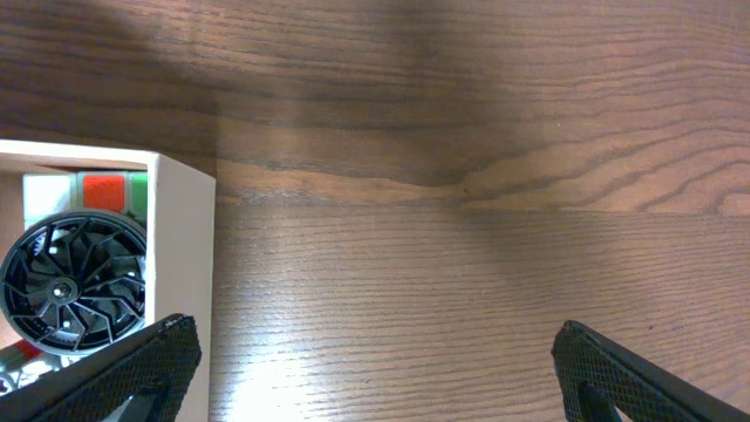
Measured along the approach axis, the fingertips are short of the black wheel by 3.9cm.
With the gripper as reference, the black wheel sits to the left.
